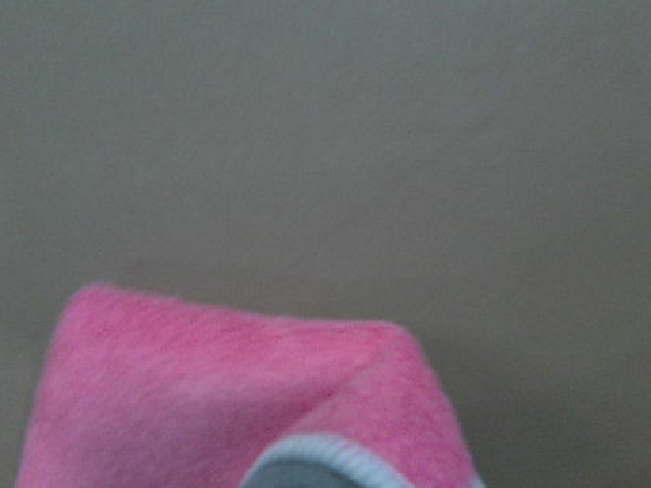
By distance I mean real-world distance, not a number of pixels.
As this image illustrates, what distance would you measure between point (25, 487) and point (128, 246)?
0.075 meters

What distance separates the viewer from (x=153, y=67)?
159 mm

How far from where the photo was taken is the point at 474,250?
0.554 ft

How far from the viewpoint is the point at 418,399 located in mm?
148

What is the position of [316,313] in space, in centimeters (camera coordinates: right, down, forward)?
(-0.2, 1.9, 17.3)

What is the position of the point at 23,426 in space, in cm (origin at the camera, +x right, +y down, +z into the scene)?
(-8.5, 5.2, 18.0)

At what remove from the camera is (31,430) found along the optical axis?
176 millimetres

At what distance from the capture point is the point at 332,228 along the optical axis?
0.550ft

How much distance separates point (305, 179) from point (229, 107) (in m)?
0.027

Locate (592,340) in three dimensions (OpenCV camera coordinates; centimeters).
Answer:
(7.5, 2.7, 17.4)

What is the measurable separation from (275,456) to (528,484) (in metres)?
0.088

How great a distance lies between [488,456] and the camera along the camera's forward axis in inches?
7.15

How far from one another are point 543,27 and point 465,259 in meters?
0.062

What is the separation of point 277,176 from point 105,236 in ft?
0.159

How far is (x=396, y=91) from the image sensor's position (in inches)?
6.30

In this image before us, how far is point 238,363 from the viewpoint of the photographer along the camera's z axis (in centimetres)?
16.6

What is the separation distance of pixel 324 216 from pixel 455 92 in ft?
0.152

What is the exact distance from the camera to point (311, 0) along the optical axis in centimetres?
15.5
